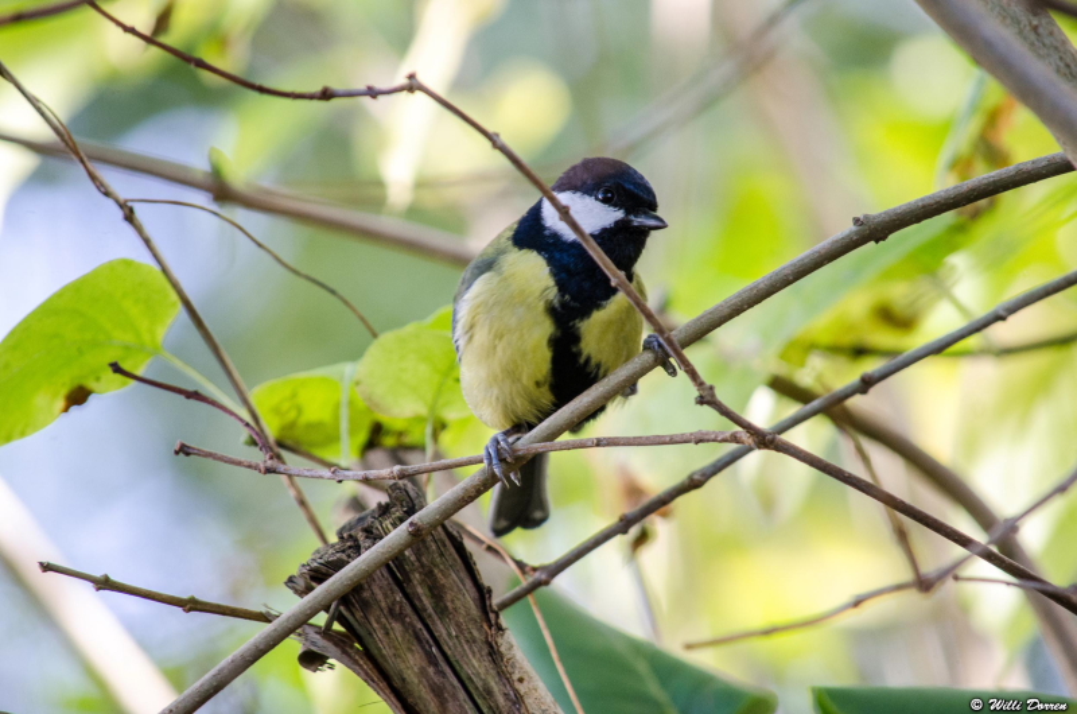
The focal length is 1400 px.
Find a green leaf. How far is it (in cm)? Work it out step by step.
Location: (622, 668)
Edges: (504, 614), (770, 711)
Size in the image = √((770 − 504)² + (711 − 614)²) = 283 px
Physical size ≈ 8.4 cm
Depth = focal length × physical size / size in the image = 1400 × 8.4 / 283 = 41.6 cm
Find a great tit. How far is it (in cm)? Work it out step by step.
Location: (549, 319)
Edges: (490, 527), (606, 160)
Size in the image = √((606 − 490)² + (527 − 160)²) = 385 px
Physical size ≈ 12.7 cm
Depth = focal length × physical size / size in the image = 1400 × 12.7 / 385 = 46.2 cm
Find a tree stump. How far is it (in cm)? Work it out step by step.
Location: (424, 620)
Edges: (341, 528), (510, 711)
Size in the image = √((510 − 341)² + (711 − 528)²) = 249 px
Physical size ≈ 6.4 cm
Depth = focal length × physical size / size in the image = 1400 × 6.4 / 249 = 36.0 cm
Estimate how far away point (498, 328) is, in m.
0.458
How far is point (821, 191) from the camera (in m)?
0.603
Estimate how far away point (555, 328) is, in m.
0.457
